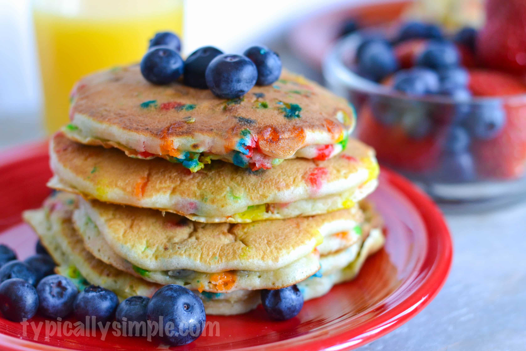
- Give an estimate of the distance between the top pancake at x=207, y=116 and the stack of pancakes at x=208, y=190. Answer in meters. Leave out the unit.
= 0.023
- Along its longest axis, how long is the golden brown pancake at x=216, y=182 in meters? Leave out the unit.
= 0.098
- Ignore everything else; how wide is the blueberry on plate at x=177, y=314 in meters? Leave out the unit.
= 0.017
- longest dimension the top pancake at x=207, y=116
Answer in meters. Leave out the unit.
= 0.087
